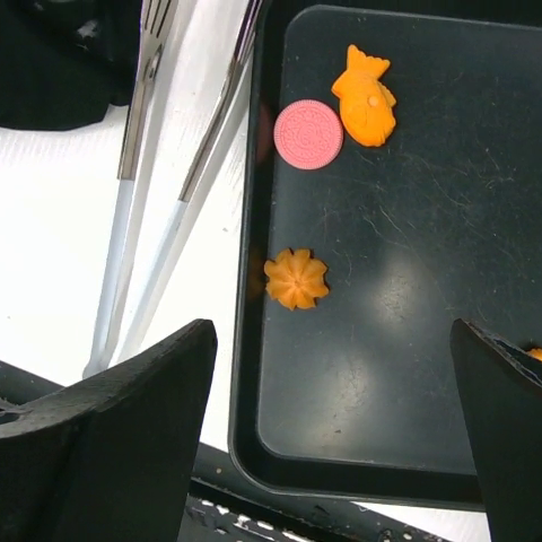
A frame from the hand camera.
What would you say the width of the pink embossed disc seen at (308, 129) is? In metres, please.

It measures about 0.045 m.

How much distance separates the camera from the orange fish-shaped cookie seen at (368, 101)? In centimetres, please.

30.7 cm.

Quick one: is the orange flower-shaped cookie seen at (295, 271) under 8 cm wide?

yep

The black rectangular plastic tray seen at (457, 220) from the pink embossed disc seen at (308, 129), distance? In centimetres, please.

That's roughly 11.7 cm.

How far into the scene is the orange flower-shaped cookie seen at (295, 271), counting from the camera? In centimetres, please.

Looks like 32.8 cm.

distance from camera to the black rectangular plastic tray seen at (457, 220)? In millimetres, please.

Maybe 333 mm.

